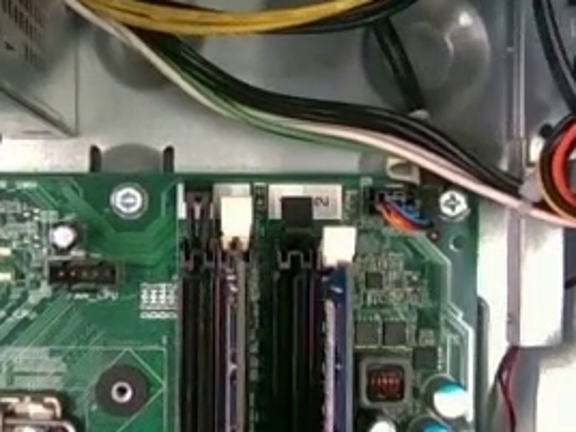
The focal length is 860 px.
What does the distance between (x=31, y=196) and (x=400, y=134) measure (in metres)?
0.084

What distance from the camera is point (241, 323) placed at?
177 millimetres

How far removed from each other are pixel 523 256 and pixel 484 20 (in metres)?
0.056

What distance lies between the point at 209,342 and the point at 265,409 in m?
0.018

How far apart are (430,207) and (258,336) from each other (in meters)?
0.049

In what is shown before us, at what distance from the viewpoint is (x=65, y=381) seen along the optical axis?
18.7 centimetres

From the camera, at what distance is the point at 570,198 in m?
0.179

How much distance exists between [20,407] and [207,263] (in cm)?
5.6

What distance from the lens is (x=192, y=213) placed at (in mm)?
181

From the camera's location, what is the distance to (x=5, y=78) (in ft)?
0.416

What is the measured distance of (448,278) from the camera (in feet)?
0.649

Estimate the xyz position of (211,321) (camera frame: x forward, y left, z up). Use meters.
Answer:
(0.176, 0.016, -0.022)

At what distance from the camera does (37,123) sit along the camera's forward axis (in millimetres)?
173

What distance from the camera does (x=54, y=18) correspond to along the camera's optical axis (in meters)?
0.168

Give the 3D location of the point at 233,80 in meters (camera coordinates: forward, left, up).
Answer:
(0.188, 0.012, 0.030)

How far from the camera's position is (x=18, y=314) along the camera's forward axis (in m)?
0.187

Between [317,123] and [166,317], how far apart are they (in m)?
0.055

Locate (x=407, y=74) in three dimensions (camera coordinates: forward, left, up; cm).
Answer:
(20.3, -2.7, 3.3)
